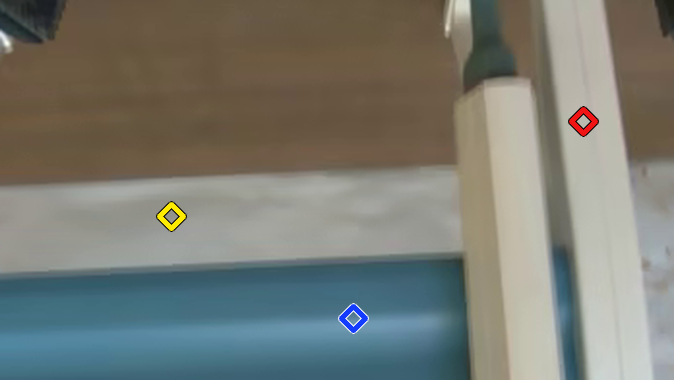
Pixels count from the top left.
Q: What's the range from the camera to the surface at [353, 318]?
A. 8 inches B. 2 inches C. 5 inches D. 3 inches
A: A
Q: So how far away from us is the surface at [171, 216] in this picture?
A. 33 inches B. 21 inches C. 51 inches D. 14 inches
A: B
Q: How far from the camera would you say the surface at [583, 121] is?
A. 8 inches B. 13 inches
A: A
